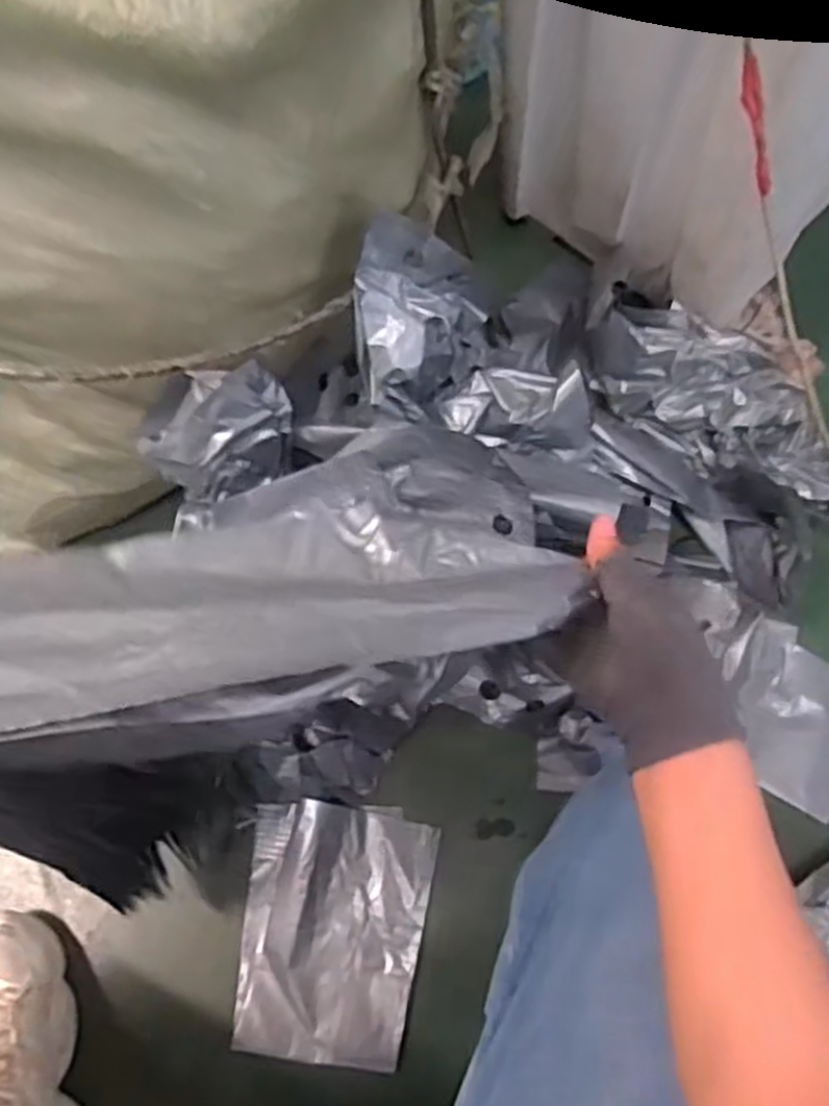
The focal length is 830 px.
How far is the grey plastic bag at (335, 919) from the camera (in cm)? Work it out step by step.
Opposite edges: (350, 806), (317, 1065)
Actual span ≈ 23.7 cm
Span in pixels = √((350 - 317)² + (1065 - 806)²) = 261 px
Distance = focal length · actual span / span in pixels = 830 · 23.7 / 261 = 75.4 cm
